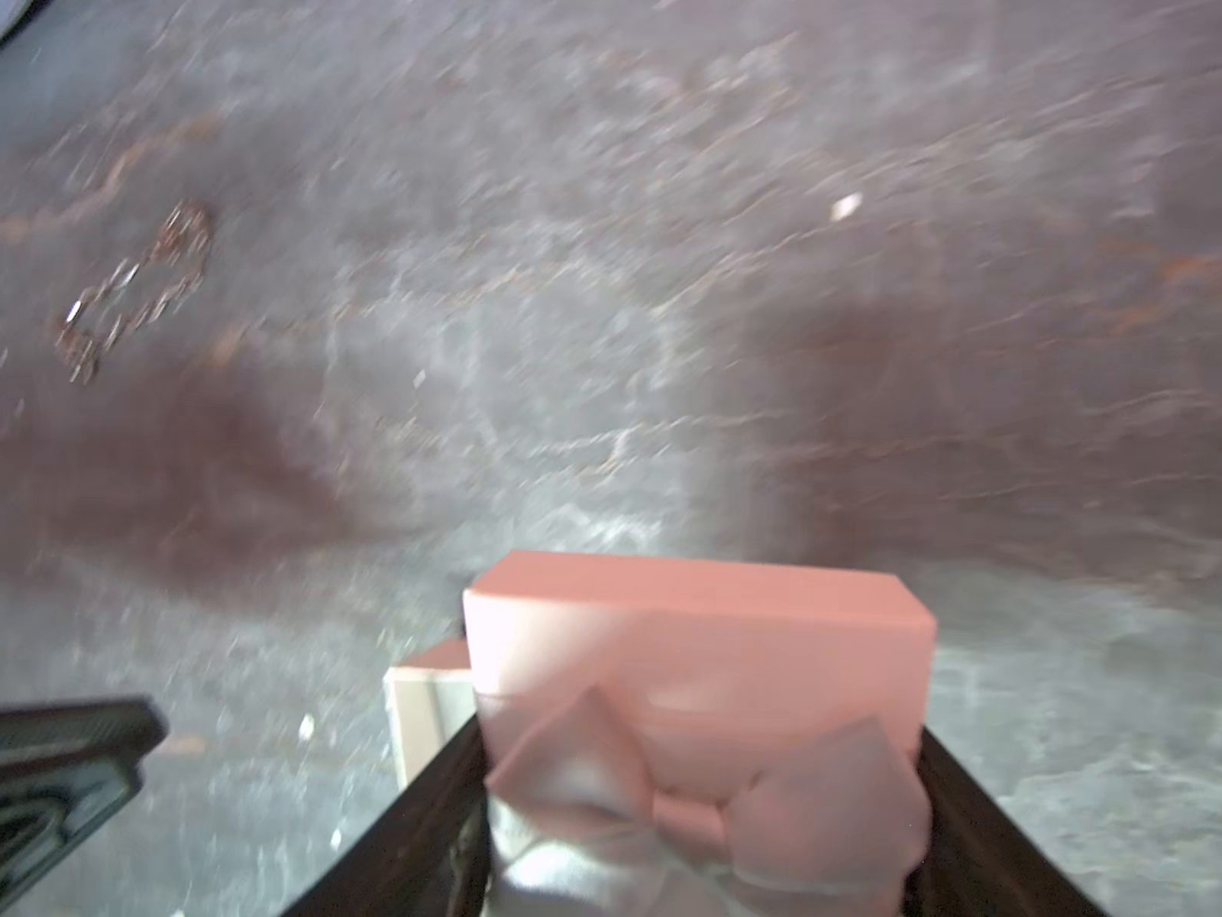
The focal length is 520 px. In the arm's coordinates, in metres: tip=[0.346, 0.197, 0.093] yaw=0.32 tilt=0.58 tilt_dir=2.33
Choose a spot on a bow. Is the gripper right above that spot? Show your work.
Bow: pixel (826, 826)
Going straight down, the gripper lands at: (685, 742)
Error right in the image ≈ 0.025 m
Error up in the image ≈ 0.002 m
Image right, in the arm's axes = (cos(yaw), sin(yaw)) = (cos(0.32), sin(0.32)) = (0.949, 0.315)
Image up, in the arm's axes = (-sin(yaw), cos(yaw)) = (-0.315, 0.949)
Move = error right × image right + error up × image up = 0.025 × (0.949, 0.315) + 0.002 × (-0.315, 0.949) = (0.023, 0.010) m
Goal = tip + move = (0.346, 0.197) + (0.023, 0.010) = (0.369, 0.207) m
Length of the move = √(0.023² + 0.010²) = 0.025 m
Lined up (within 0.02 m)? 0.025 ≥ 0.02, so no
